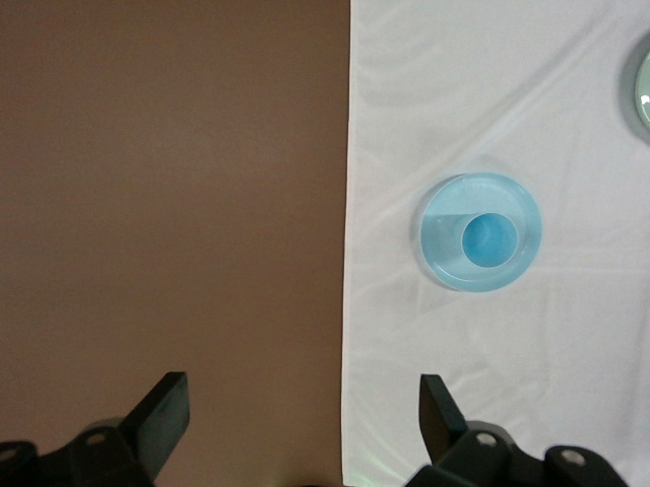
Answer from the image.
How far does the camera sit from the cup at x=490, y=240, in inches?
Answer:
Approximately 23.6 inches
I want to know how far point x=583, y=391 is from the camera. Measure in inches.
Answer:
Approximately 25.4 inches
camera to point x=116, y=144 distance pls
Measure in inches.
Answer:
Approximately 23.9 inches
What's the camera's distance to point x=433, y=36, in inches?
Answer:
Approximately 22.3 inches
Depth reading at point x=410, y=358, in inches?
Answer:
Approximately 25.5 inches
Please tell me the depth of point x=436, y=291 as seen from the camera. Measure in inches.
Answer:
Approximately 24.7 inches
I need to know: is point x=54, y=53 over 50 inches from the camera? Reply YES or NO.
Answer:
NO
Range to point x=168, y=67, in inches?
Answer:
Approximately 23.0 inches
